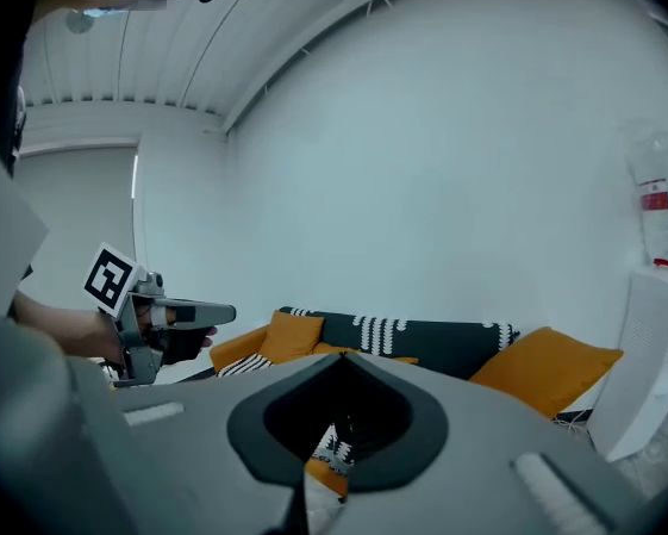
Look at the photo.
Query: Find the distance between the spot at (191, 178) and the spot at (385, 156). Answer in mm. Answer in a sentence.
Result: Going straight from the spot at (191, 178) to the spot at (385, 156) covers 2051 millimetres.
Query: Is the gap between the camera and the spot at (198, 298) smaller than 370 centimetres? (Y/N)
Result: Y
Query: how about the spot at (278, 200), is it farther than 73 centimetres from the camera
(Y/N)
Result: Y
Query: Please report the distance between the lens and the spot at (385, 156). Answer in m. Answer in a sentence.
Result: The spot at (385, 156) sits 0.819 metres from the camera.
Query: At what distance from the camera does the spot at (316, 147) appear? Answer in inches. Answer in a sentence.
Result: The spot at (316, 147) is at a depth of 43.0 inches.
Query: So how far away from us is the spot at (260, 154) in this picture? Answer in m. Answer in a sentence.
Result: From the lens, the spot at (260, 154) is about 1.532 metres away.
